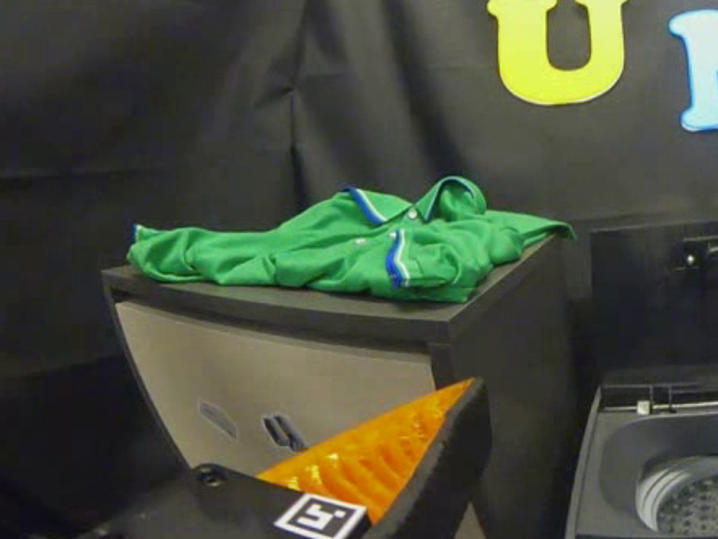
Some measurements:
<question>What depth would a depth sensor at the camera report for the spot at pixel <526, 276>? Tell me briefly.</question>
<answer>42.5 cm from the camera.</answer>
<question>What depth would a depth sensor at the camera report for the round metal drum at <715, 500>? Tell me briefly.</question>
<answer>41.2 cm from the camera.</answer>
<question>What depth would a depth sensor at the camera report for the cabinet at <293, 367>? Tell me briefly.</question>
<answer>37.3 cm from the camera.</answer>
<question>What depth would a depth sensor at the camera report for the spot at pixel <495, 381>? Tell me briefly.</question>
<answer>35.4 cm from the camera.</answer>
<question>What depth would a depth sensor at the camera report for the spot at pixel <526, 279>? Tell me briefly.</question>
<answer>42.5 cm from the camera.</answer>
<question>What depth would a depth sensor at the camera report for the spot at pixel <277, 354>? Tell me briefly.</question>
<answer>37.8 cm from the camera.</answer>
